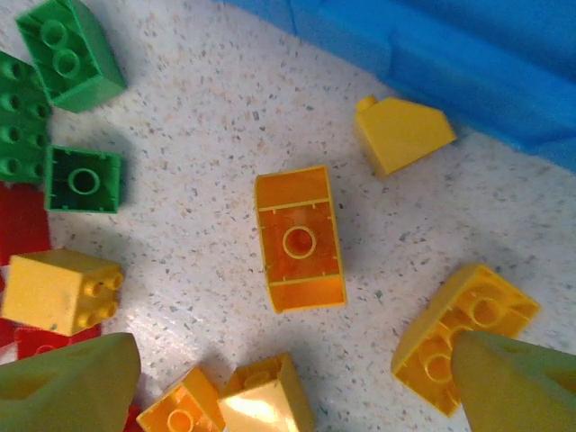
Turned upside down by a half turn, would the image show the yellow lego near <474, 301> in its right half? No
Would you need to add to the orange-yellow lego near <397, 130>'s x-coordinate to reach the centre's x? No
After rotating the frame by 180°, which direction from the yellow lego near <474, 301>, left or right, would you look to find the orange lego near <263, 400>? Right
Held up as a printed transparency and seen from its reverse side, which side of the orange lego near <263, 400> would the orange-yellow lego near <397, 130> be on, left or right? Left
